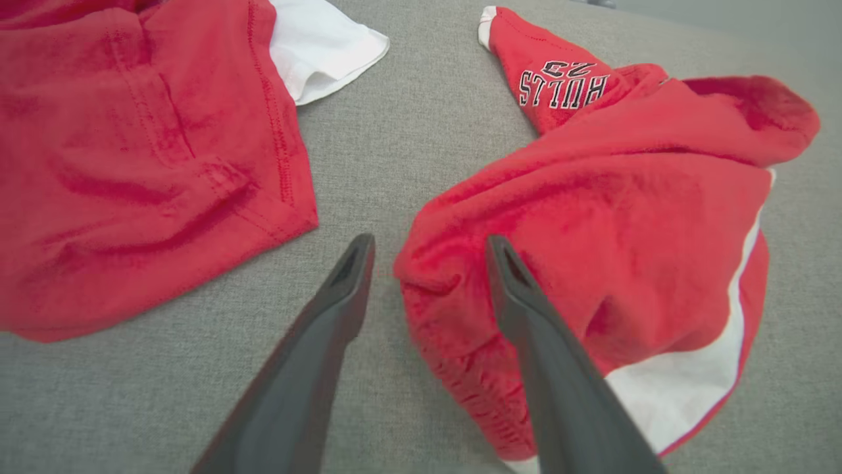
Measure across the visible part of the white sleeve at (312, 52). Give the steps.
True span ≈ 7.8 cm
Edges: (270, 52), (385, 52)
Apparent span = 385 − 270 = 115 px
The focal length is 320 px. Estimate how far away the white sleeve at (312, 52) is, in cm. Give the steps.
Distance = focal length × true span ÷ apparent span = 320 × 7.8 ÷ 115 = 21.7 cm
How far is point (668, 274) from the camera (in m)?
0.113
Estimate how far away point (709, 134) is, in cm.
14.6
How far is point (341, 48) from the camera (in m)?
0.222
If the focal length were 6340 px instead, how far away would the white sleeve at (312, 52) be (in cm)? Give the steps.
Distance = focal length × true span ÷ apparent span = 6340 × 7.8 ÷ 115 = 430.0 cm
